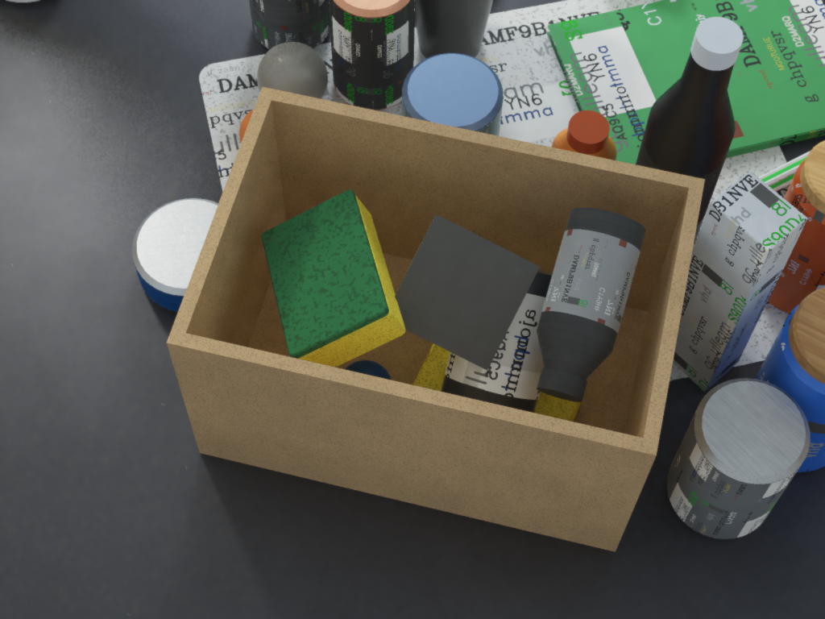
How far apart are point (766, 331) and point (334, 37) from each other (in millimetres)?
398

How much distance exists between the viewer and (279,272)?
92.7 cm

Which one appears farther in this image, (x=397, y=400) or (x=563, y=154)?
(x=563, y=154)

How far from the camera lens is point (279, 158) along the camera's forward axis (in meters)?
1.001

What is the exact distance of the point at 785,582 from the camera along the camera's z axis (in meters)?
0.963

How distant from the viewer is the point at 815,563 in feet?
3.182

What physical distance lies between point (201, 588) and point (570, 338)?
0.306 m

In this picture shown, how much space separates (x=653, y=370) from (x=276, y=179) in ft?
1.032

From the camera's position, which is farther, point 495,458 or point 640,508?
point 640,508

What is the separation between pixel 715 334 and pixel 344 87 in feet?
1.202

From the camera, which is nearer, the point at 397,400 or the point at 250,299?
the point at 397,400

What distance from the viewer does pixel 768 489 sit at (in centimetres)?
89.5

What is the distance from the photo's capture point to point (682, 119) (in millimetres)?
947

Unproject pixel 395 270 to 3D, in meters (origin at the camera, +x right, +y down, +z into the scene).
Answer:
(-0.013, -0.030, 1.073)

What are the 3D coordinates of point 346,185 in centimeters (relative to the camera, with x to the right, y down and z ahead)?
(-4.7, -8.9, 101.0)

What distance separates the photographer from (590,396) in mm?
1024

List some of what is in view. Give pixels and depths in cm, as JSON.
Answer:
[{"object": "bottle", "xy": [586, 298], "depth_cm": 88.3}, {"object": "tile", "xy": [462, 292], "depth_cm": 91.3}]

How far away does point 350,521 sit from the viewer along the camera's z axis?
0.980 metres
